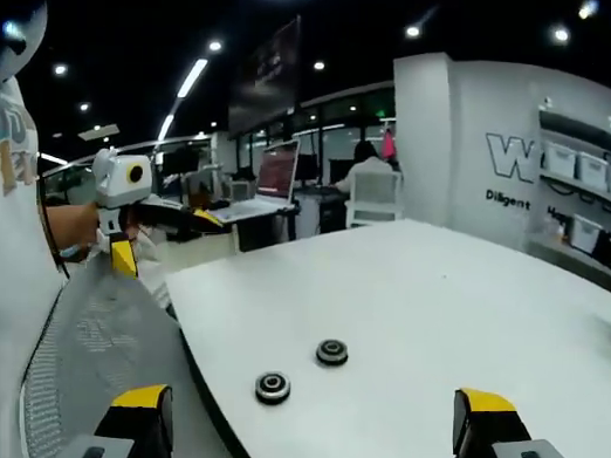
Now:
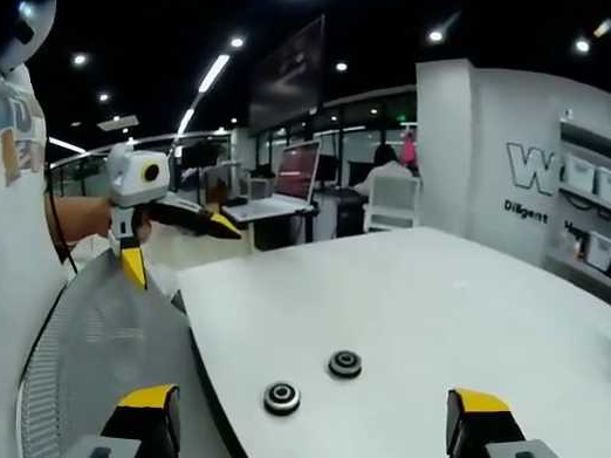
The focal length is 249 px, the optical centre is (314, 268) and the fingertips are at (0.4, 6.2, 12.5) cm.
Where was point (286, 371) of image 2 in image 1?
[275, 362]
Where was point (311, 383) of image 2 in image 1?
[300, 372]
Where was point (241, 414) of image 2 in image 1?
[233, 403]
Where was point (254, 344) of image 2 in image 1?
[243, 338]
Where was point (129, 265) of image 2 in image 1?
[120, 256]
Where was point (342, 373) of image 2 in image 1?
[329, 360]
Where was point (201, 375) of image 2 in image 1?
[193, 370]
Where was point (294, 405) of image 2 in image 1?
[284, 394]
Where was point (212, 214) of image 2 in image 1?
[195, 210]
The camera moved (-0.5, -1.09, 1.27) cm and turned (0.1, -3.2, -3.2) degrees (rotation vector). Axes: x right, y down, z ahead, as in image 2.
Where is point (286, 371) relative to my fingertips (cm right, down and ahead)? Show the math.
Match in image 1: (275, 362)
Lens distortion: too large to triangulate
Depth ≈ 31.2 cm
Right of the camera ≈ -3.8 cm
Down from the camera ≈ 13.9 cm
Offset = (right, down, depth) - fingertips = (-3.8, 13.9, 31.2) - (0.4, 6.2, 12.5) = (-4.2, 7.7, 18.7) cm
Between the fingers? no
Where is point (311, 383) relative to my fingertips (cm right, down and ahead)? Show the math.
Match in image 1: (300, 372)
Lens distortion: too large to triangulate
Depth ≈ 29.4 cm
Right of the camera ≈ -0.3 cm
Down from the camera ≈ 14.8 cm
Offset = (right, down, depth) - fingertips = (-0.3, 14.8, 29.4) - (0.4, 6.2, 12.5) = (-0.7, 8.6, 16.9) cm
Between the fingers? no
